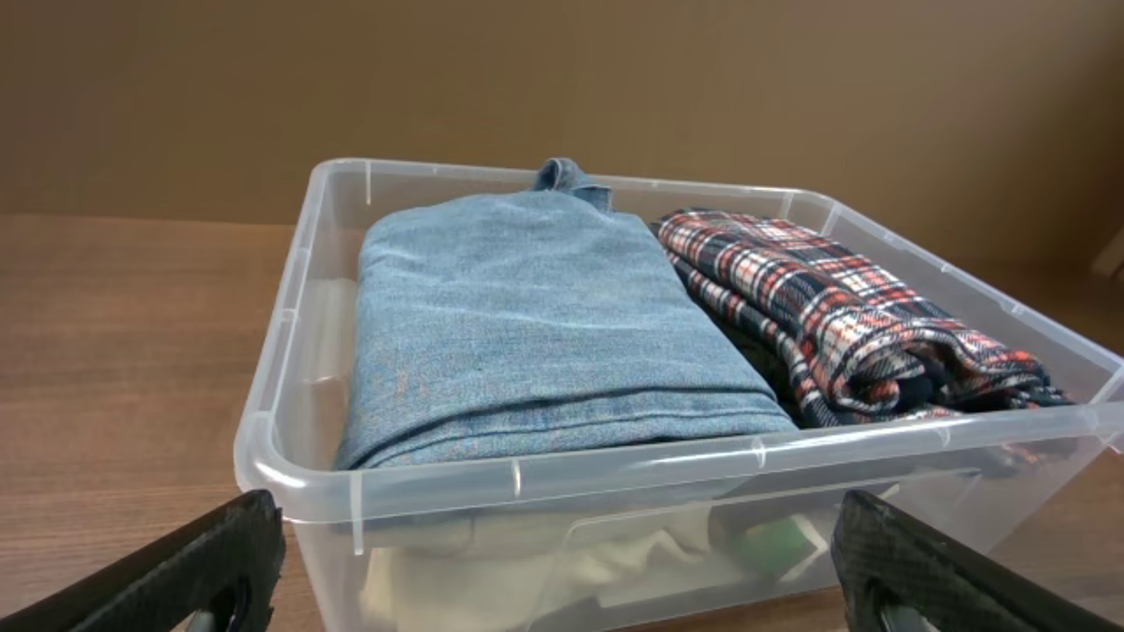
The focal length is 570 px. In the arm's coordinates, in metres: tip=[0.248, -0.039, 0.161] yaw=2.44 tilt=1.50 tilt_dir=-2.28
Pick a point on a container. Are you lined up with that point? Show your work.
Container: at (283, 441)
Where the gripper would land if lowered straight down: below the image
Gap right in the image ≈ -0.073 m
Gap up in the image ≈ 0.056 m
Image right, in the arm's axes = (cos(yaw), sin(yaw)) = (cos(2.44), sin(2.44)) = (-0.764, 0.645)
Image up, in the arm's axes = (-sin(yaw), cos(yaw)) = (-0.645, -0.764)
Move = gap right * image right + gap up * image up = -0.073 * (-0.764, 0.645) + 0.056 * (-0.645, -0.764) = (0.020, -0.090) m
New position = tip + move = (0.248, -0.039) + (0.020, -0.090) = (0.268, -0.129) m
Length of the move = sqrt(0.020^2 + (-0.090)^2) = 0.092 m
Lined up (within 0.02 m)? 0.092 >= 0.02, so no
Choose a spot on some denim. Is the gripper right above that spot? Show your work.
Denim: at (529, 334)
Where the gripper would land if lowered straight down: below the image
Gap right in the image ≈ -0.006 m
Gap up in the image ≈ 0.140 m
Image right, in the arm's axes = (cos(yaw), sin(yaw)) = (cos(2.44), sin(2.44)) = (-0.764, 0.645)
Image up, in the arm's axes = (-sin(yaw), cos(yaw)) = (-0.645, -0.764)
Move = gap right * image right + gap up * image up = -0.006 * (-0.764, 0.645) + 0.140 * (-0.645, -0.764) = (-0.086, -0.111) m
New position = tip + move = (0.248, -0.039) + (-0.086, -0.111) = (0.162, -0.150) m
Length of the move = sqrt((-0.086)^2 + (-0.111)^2) = 0.140 m
Lined up (within 0.02 m)? 0.140 >= 0.02, so no
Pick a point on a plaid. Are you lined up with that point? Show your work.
Plaid: at (843, 316)
Where the gripper would land if lowered straight down: below the image
Gap right in the image ≈ 0.132 m
Gap up in the image ≈ 0.156 m
Image right, in the arm's axes = (cos(yaw), sin(yaw)) = (cos(2.44), sin(2.44)) = (-0.764, 0.645)
Image up, in the arm's axes = (-sin(yaw), cos(yaw)) = (-0.645, -0.764)
Move = gap right * image right + gap up * image up = 0.132 * (-0.764, 0.645) + 0.156 * (-0.645, -0.764) = (-0.201, -0.034) m
New position = tip + move = (0.248, -0.039) + (-0.201, -0.034) = (0.047, -0.073) m
Length of the move = sqrt((-0.201)^2 + (-0.034)^2) = 0.204 m
Lined up (within 0.02 m)? 0.204 >= 0.02, so no
